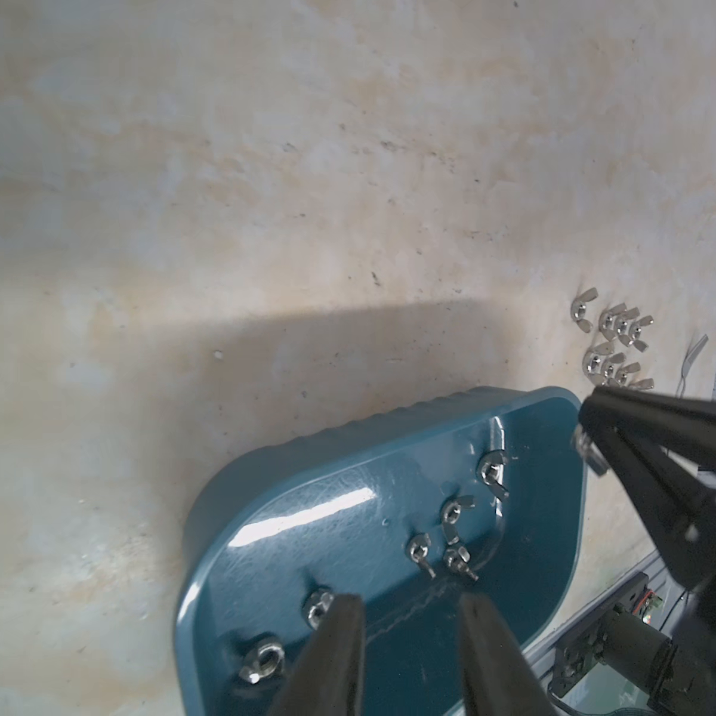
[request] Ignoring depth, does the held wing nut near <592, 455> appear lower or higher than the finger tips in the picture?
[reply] Higher
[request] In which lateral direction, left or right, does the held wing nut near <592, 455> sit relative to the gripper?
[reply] Right
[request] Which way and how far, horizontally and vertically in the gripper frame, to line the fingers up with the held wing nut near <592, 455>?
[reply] Right: 8.9 centimeters / down: 2.5 centimeters
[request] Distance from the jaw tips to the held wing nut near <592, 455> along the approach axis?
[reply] Approx. 8.5 centimeters
